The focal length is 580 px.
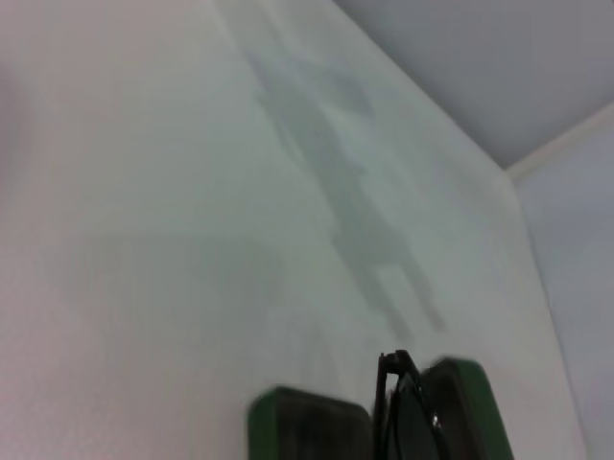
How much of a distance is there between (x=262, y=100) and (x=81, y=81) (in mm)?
126

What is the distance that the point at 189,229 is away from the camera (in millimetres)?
266

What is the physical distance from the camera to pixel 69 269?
0.214 m

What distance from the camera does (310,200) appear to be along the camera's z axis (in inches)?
13.76

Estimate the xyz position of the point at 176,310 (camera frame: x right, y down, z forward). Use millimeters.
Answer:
(-56, 33, 238)

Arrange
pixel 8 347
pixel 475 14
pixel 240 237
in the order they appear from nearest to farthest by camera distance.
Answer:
pixel 8 347 → pixel 240 237 → pixel 475 14

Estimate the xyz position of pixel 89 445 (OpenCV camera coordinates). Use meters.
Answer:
(-0.071, 0.068, 0.187)

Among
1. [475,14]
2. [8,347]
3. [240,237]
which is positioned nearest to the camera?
[8,347]

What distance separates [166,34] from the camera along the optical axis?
0.333 metres

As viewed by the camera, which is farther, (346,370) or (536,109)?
(536,109)

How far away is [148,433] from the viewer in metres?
0.204

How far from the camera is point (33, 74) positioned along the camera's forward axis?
0.248m

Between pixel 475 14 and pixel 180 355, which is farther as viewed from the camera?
pixel 475 14

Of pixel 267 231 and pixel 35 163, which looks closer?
pixel 35 163

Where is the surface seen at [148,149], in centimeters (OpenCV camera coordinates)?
(-7.7, -3.9, 27.4)

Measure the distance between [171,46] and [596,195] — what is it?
0.417 meters

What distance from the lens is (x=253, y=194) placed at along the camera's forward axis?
313 mm

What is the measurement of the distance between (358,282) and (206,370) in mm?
131

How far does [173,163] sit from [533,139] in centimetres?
48.0

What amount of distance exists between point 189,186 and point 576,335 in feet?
1.225

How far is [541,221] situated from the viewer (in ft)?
1.910

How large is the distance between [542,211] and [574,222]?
39mm

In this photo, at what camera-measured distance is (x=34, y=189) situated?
21.9cm
